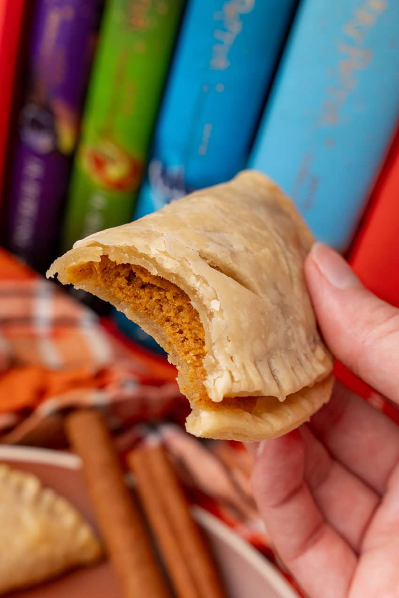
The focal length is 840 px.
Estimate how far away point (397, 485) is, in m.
0.281
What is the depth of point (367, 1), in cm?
29.9
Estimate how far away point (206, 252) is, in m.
0.209
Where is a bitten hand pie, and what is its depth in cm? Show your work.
Position in the image: (219, 302)
Edge pixels: (152, 214), (305, 420)
Size in pixels = √((305 - 152)² + (420 - 214)²) = 257 px
True size ≈ 6.6 cm
Depth = focal length × true size / size in pixels = 840 × 6.6 / 257 = 21.6 cm
